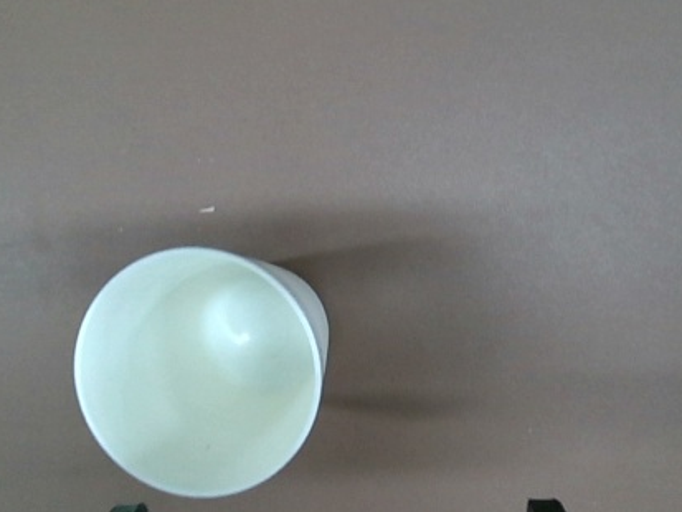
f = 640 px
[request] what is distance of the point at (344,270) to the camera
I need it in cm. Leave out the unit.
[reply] 26.6
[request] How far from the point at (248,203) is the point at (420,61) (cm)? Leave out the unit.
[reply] 9.1
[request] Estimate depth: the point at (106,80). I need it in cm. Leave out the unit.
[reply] 27.7
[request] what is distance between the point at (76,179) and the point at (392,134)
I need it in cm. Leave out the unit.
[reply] 13.6
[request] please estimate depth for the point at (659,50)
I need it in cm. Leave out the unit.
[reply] 24.6
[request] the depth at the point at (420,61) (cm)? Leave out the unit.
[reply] 25.9
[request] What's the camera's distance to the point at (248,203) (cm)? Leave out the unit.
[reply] 27.1
